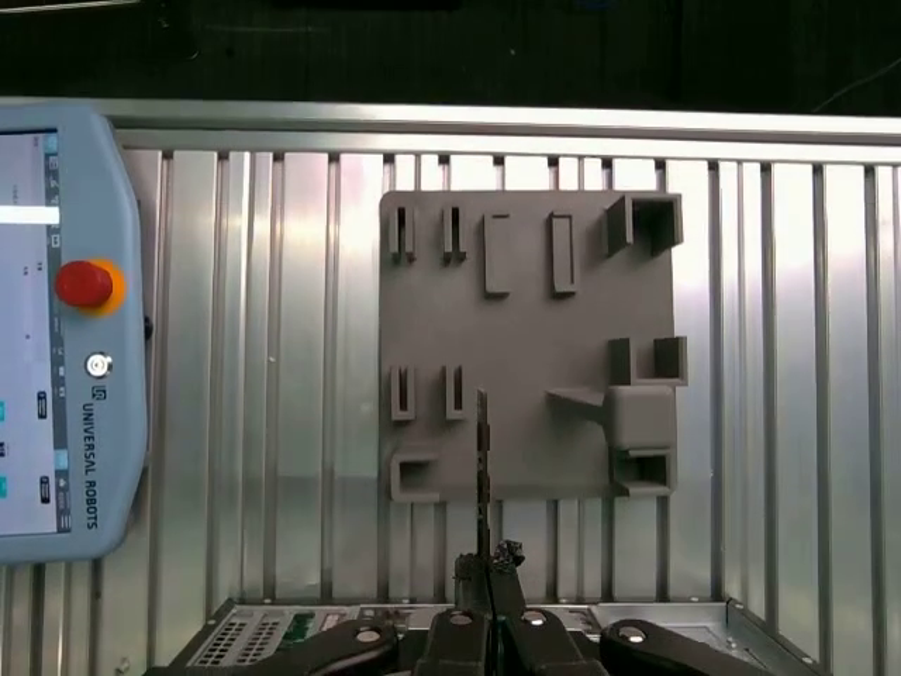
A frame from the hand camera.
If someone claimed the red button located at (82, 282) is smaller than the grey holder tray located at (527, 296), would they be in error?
no

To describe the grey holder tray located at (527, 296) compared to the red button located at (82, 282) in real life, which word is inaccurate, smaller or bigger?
smaller

